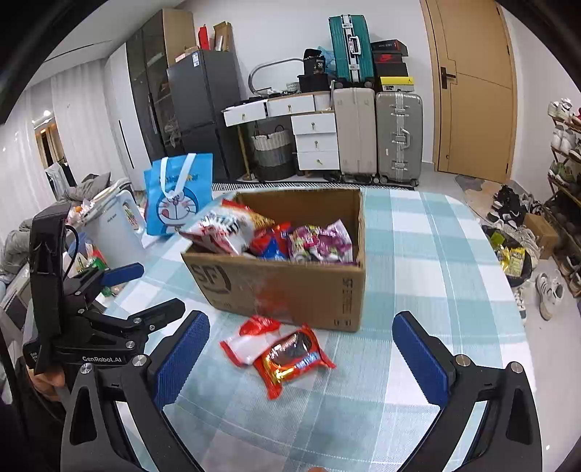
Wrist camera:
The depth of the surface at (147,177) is 66.7 centimetres.
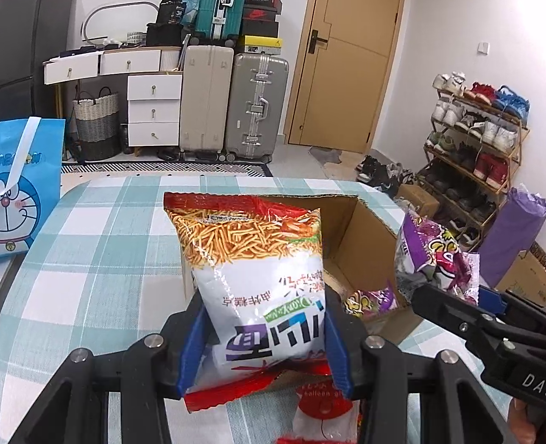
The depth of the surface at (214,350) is 9.2 centimetres.
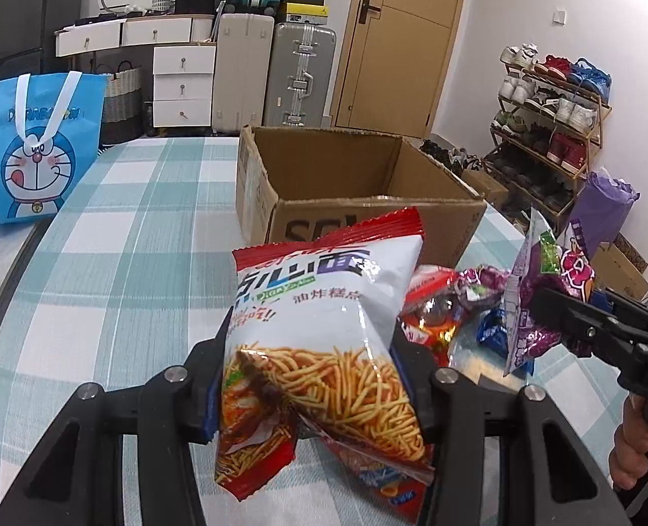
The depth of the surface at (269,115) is 191.1 centimetres.
